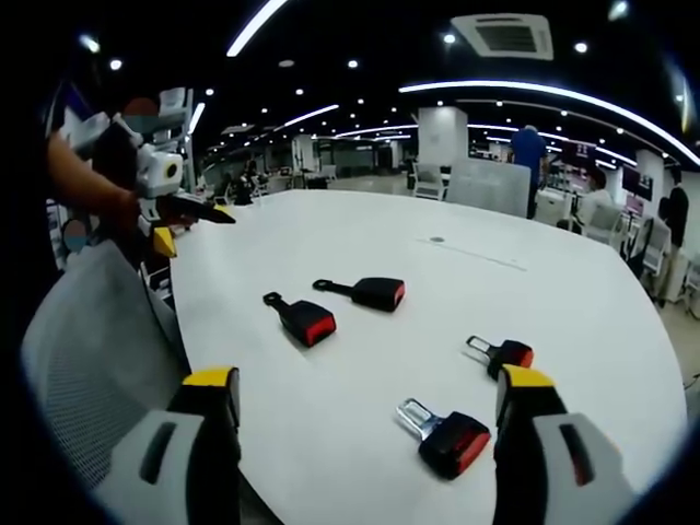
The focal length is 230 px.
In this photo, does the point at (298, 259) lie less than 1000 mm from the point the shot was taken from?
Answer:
yep
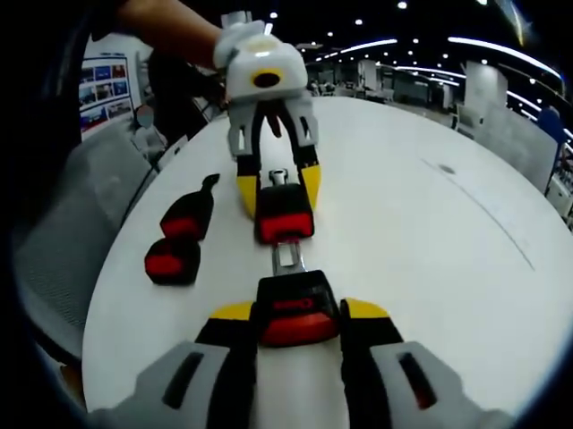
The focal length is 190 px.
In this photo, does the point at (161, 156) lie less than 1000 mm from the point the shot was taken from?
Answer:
yep
